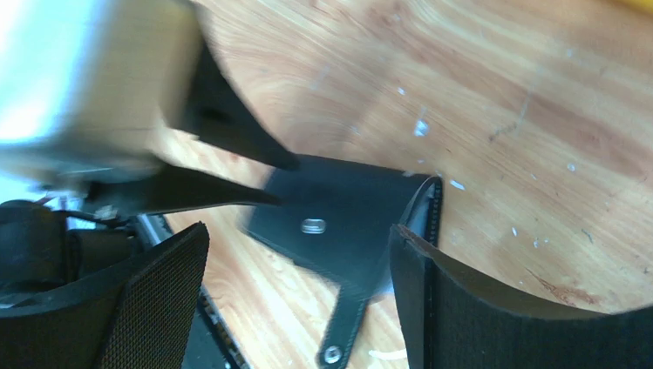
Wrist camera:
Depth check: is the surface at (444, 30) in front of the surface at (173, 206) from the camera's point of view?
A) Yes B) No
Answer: B)
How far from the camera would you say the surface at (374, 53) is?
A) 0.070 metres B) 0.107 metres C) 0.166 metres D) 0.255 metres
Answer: D)
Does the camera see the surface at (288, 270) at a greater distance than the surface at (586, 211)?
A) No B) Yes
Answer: B)
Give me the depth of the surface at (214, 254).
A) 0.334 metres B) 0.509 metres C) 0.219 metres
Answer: A)
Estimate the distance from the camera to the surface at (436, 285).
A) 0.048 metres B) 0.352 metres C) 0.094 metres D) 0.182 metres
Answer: C)
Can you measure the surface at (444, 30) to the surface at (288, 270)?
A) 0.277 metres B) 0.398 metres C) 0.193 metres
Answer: C)
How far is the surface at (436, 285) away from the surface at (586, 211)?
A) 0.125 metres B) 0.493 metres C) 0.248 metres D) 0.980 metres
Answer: A)
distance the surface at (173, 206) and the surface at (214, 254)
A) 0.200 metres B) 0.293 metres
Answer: A)
